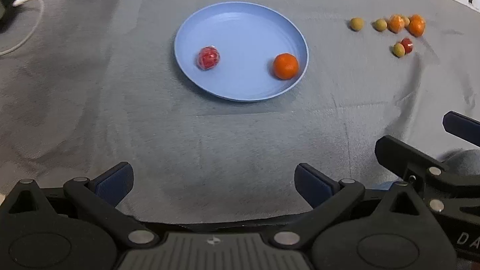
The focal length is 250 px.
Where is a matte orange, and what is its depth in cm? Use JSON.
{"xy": [285, 66], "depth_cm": 34.1}
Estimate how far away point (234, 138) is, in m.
0.314
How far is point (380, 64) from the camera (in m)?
0.375
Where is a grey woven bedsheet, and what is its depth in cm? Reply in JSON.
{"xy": [89, 82], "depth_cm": 31.7}
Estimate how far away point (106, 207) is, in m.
0.073
